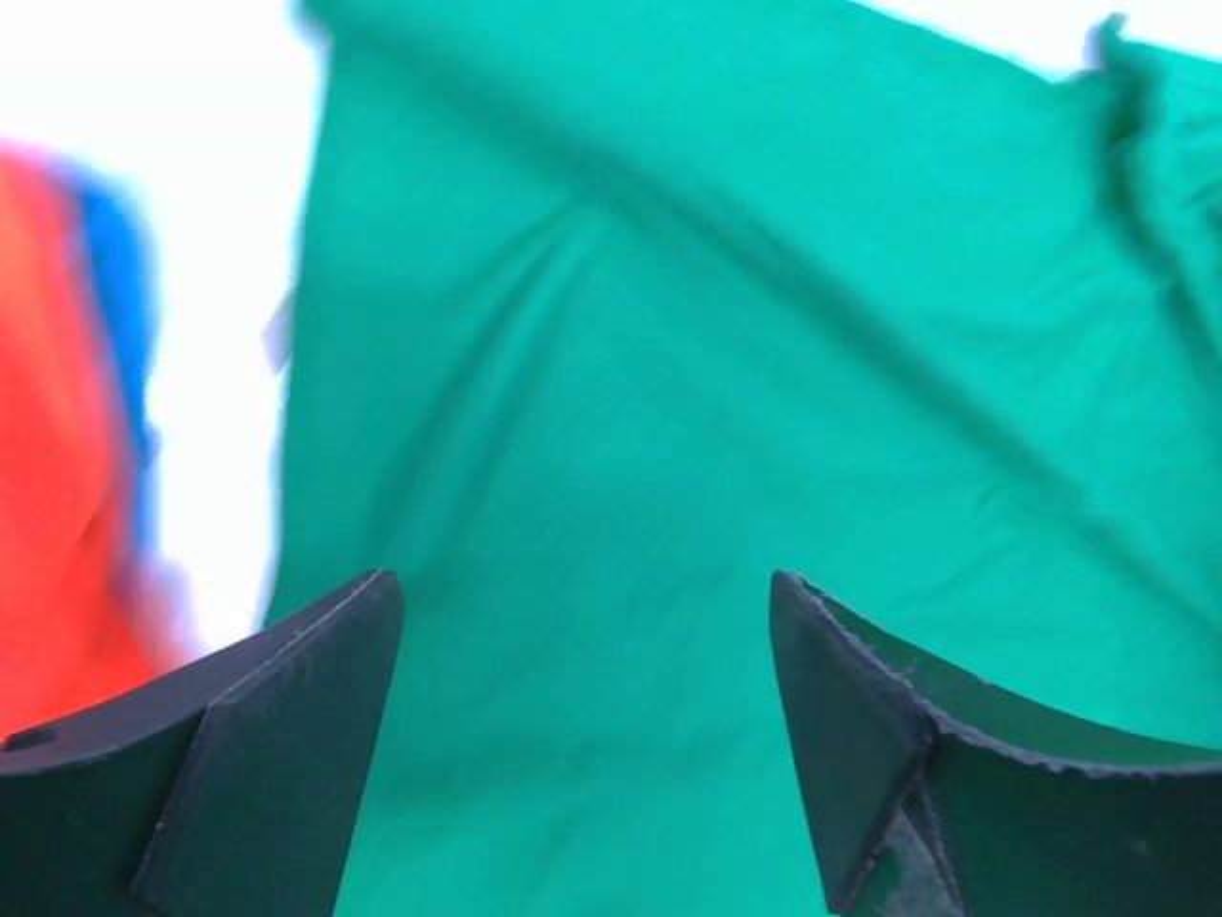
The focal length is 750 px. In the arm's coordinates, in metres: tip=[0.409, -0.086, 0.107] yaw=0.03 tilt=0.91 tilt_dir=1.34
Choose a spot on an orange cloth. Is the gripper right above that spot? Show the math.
Orange cloth: pixel (69, 593)
Going straight down, the gripper lands at: (498, 546)
Offset right in the picture ≈ -0.107 m
Offset up in the picture ≈ -0.006 m
Picture right, in the arm's axes = (cos(yaw), sin(yaw)) = (cos(0.03), sin(0.03)) = (1.000, 0.030)
Picture up, in the arm's axes = (-sin(yaw), cos(yaw)) = (-0.030, 1.000)
Move = offset right * picture right + offset up * picture up = -0.107 * (1.000, 0.030) + (-0.006) * (-0.030, 1.000) = (-0.107, -0.009) m
Target = tip + move = (0.409, -0.086) + (-0.107, -0.009) = (0.302, -0.095) m
Length of the move = sqrt((-0.107)^2 + (-0.009)^2) = 0.107 m
Lined up (within 0.02 m)? 0.107 >= 0.02, so no
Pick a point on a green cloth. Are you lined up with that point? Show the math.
Green cloth: pixel (694, 297)
Going straight down, the gripper lands at: (498, 546)
Offset right in the picture ≈ 0.068 m
Offset up in the picture ≈ 0.087 m
Picture right, in the arm's axes = (cos(yaw), sin(yaw)) = (cos(0.03), sin(0.03)) = (1.000, 0.030)
Picture up, in the arm's axes = (-sin(yaw), cos(yaw)) = (-0.030, 1.000)
Move = offset right * picture right + offset up * picture up = 0.068 * (1.000, 0.030) + 0.087 * (-0.030, 1.000) = (0.065, 0.089) m
Target = tip + move = (0.409, -0.086) + (0.065, 0.089) = (0.474, 0.003) m
Length of the move = sqrt(0.065^2 + 0.089^2) = 0.110 m
Lined up (within 0.02 m)? 0.110 >= 0.02, so no
